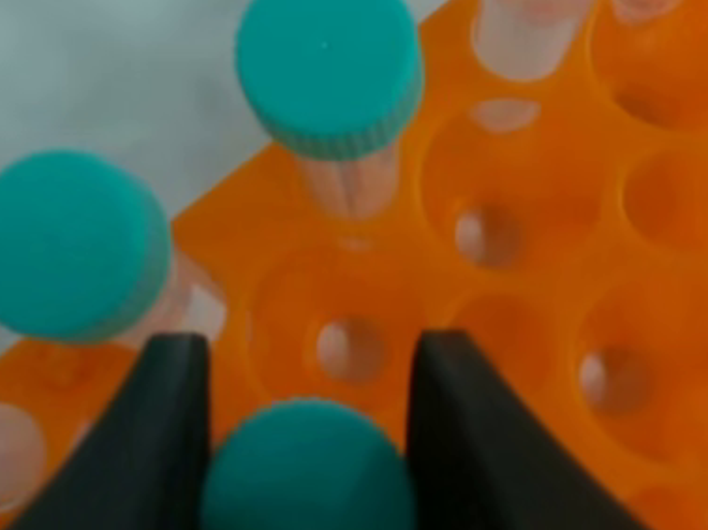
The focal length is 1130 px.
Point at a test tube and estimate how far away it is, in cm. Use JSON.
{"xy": [304, 502], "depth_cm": 9.6}
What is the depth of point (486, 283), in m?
0.18
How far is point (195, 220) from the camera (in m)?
0.19
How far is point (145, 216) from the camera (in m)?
0.12
